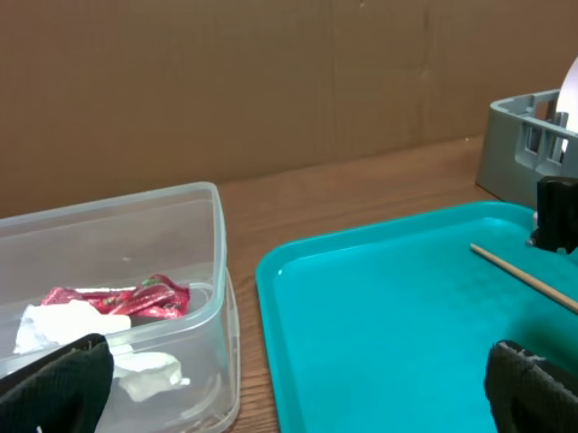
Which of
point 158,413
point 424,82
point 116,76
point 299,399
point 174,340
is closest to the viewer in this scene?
point 174,340

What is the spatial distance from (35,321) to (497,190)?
19.57 inches

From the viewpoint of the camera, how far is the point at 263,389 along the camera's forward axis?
28.2cm

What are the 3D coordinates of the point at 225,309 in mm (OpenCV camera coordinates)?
(-37, 55, 233)

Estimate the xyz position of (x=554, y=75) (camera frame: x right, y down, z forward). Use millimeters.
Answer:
(435, -232, 622)

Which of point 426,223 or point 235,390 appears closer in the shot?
point 235,390

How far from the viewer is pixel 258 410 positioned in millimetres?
269

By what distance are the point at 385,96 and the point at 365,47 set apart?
0.080 metres

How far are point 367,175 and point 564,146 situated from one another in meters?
0.246

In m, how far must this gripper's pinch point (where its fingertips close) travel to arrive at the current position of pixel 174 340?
0.131

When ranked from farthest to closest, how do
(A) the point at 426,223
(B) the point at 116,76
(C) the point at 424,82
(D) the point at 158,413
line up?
(C) the point at 424,82
(B) the point at 116,76
(A) the point at 426,223
(D) the point at 158,413

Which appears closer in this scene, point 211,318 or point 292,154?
point 211,318

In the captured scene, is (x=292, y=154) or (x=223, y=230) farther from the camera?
(x=292, y=154)

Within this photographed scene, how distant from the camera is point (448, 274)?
1.181 ft

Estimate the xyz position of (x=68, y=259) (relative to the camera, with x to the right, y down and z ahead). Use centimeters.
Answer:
(-20.0, 3.9, 35.9)

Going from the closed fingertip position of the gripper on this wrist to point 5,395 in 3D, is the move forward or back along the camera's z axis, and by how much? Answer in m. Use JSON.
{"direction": "back", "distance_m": 0.030}

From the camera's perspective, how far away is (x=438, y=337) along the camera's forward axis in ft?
0.982

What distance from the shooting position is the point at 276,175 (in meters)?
0.608

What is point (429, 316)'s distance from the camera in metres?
0.318

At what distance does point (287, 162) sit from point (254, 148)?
56 millimetres

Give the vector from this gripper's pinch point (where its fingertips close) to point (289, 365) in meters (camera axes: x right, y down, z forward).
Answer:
(-0.001, 0.079, 0.201)

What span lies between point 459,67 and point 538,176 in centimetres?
25.2

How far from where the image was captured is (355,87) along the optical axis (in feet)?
1.889

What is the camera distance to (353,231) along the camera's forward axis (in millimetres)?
412

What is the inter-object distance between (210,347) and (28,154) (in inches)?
19.07

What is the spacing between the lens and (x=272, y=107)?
57.0 cm

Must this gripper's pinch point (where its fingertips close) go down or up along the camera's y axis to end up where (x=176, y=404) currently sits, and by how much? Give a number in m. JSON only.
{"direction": "down", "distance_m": 0.084}
